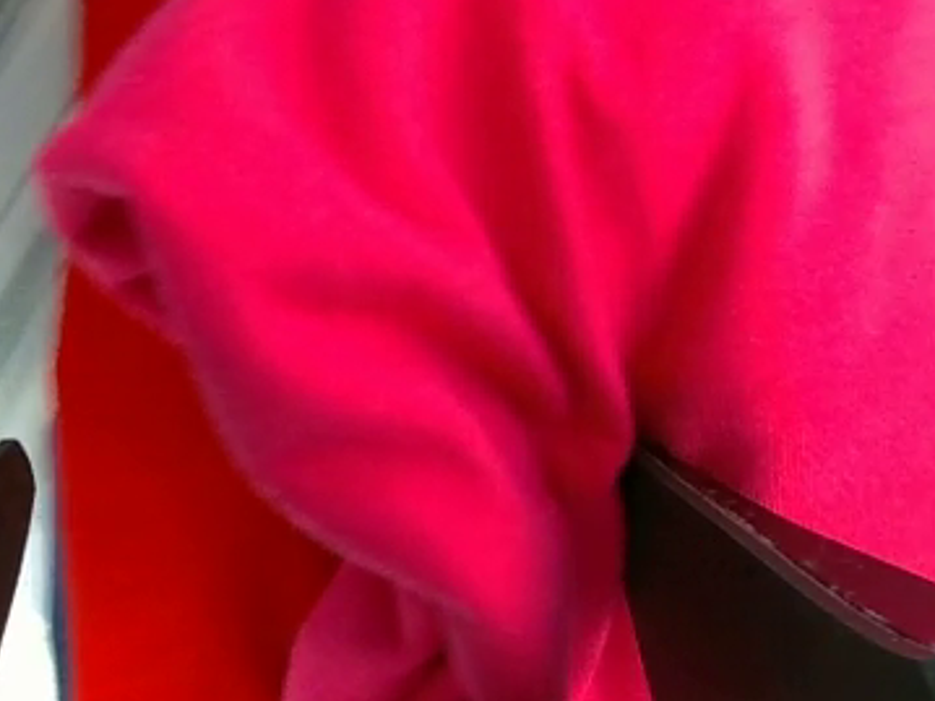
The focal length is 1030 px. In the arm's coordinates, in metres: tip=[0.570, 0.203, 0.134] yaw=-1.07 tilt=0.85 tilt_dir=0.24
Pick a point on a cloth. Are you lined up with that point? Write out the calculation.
Cloth: at (691, 97)
Where the gripper would land if it went straight down: (317, 464)
Error right in the image ≈ 0.037 m
Error up in the image ≈ 0.049 m
Image right, in the arm's axes = (cos(yaw), sin(yaw)) = (cos(-1.07), sin(-1.07)) = (0.480, -0.877)
Image up, in the arm's axes = (-sin(yaw), cos(yaw)) = (0.877, 0.480)
Move = error right × image right + error up × image up = 0.037 × (0.480, -0.877) + 0.049 × (0.877, 0.480) = (0.061, -0.009) m
Goal = tip + move = (0.570, 0.203) + (0.061, -0.009) = (0.631, 0.194) m
Distance to move = √(0.061² + (-0.009)²) = 0.062 m
Lined up (within 0.02 m)? 0.062 ≥ 0.02, so no
